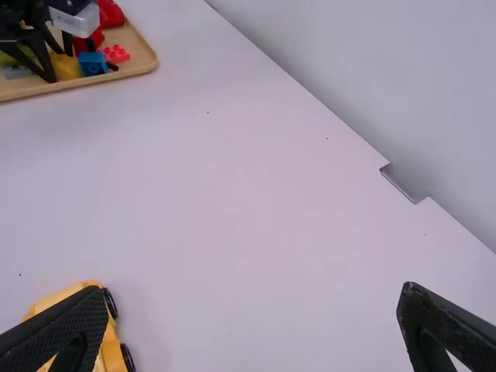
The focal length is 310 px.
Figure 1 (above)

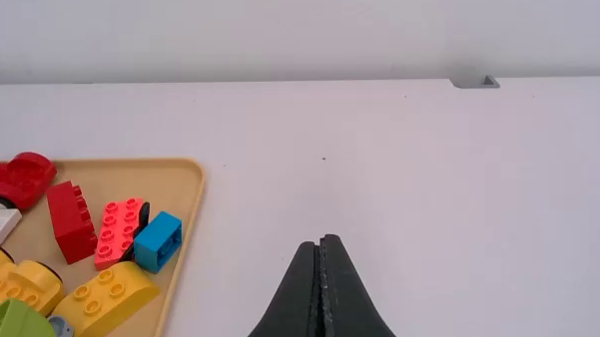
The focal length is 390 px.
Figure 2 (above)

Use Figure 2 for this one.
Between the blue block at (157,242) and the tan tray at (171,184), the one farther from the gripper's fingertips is the tan tray.
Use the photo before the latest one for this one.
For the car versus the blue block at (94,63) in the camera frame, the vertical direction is down.
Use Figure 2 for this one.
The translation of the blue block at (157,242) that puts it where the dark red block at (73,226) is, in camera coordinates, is 6.7 cm left, 0.8 cm up and 0.8 cm forward.
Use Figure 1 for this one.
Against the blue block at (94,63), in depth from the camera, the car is closer.
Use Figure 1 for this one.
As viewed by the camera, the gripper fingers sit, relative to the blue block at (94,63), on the right.
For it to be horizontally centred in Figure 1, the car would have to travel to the right.
